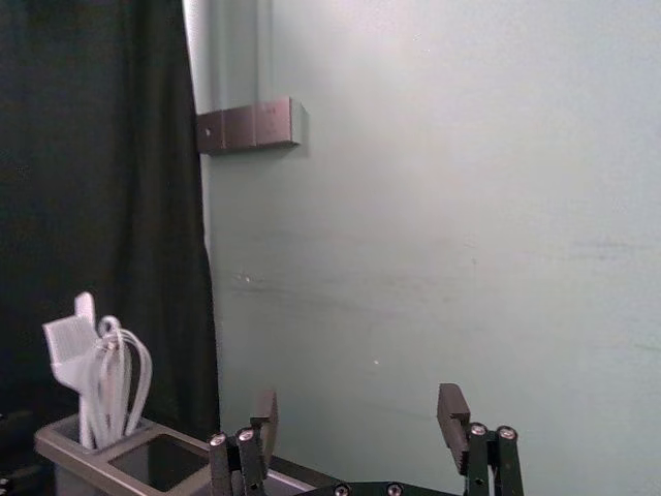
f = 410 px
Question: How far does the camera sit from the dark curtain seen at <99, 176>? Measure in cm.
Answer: 81.7 cm.

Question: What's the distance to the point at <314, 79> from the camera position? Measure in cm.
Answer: 80.7 cm.

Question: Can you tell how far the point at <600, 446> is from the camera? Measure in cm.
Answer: 62.1 cm.

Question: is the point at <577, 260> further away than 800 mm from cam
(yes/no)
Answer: No.

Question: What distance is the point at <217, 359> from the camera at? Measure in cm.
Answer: 101.8 cm.

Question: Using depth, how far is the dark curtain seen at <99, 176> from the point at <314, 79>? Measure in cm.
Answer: 47.5 cm.

